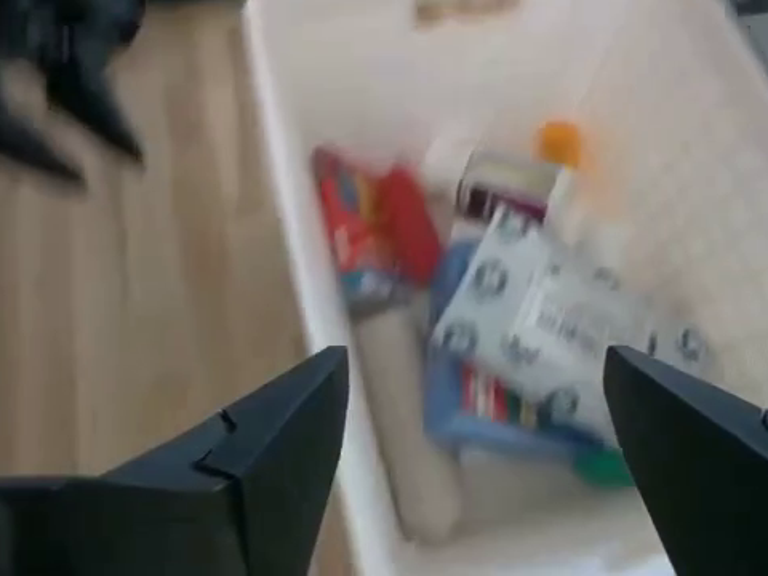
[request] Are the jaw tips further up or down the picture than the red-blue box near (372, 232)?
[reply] Down
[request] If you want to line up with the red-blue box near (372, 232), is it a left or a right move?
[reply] Left
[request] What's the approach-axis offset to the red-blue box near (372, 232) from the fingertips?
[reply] 35.9 cm
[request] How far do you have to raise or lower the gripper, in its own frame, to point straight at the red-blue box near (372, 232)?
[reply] 6.2 cm down
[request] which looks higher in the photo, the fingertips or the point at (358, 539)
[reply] The fingertips
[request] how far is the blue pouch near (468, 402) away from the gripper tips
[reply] 27.3 cm
